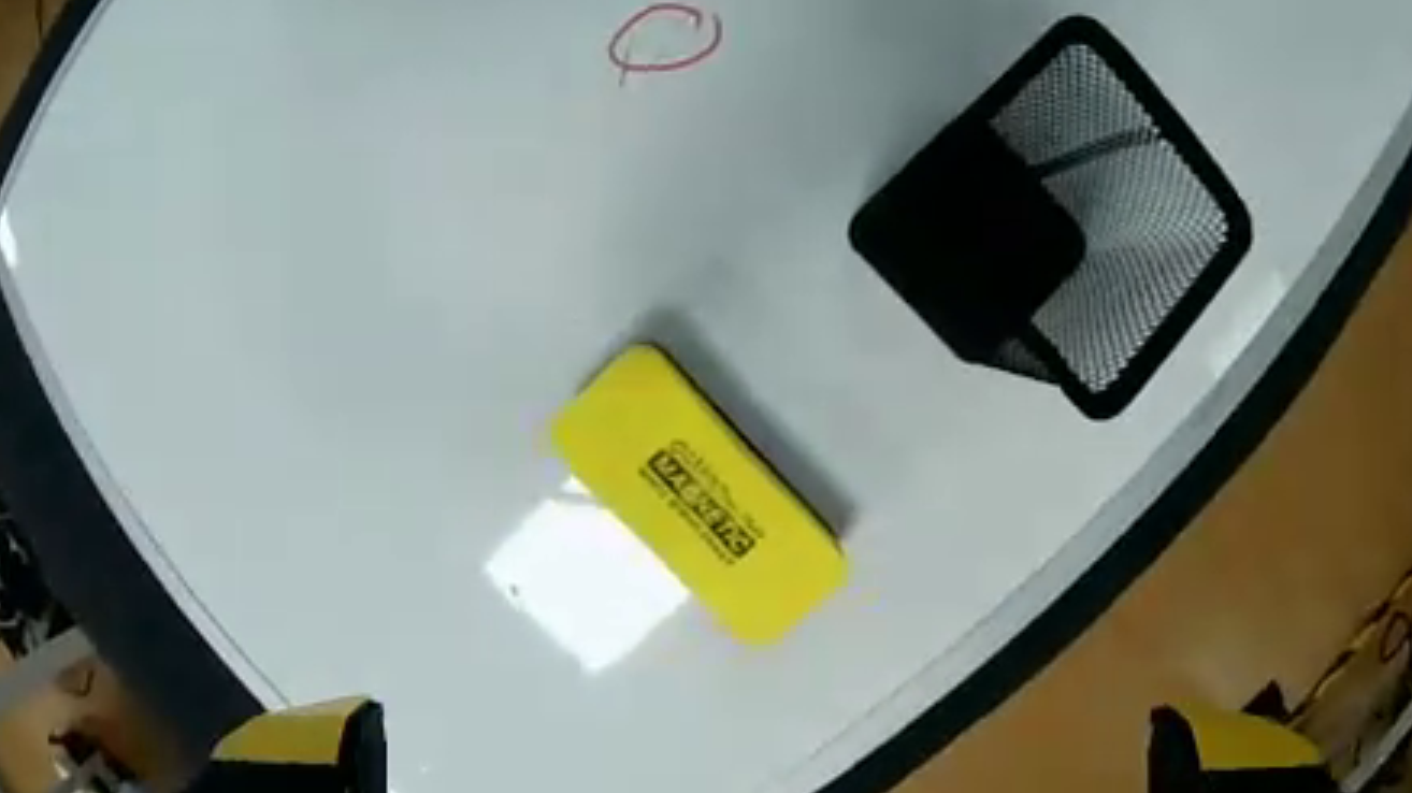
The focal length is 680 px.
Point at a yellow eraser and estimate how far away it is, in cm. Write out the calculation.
Location: (639, 436)
Edges: (590, 382), (804, 613)
Apparent size = sqrt((804 - 590)^2 + (613 - 382)^2) = 315 px
Physical size: about 10.9 cm
Distance from the camera = focal length * physical size / apparent size = 680 * 10.9 / 315 = 23.5 cm
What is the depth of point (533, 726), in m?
0.268
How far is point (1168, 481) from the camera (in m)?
0.263
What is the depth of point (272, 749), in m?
0.064
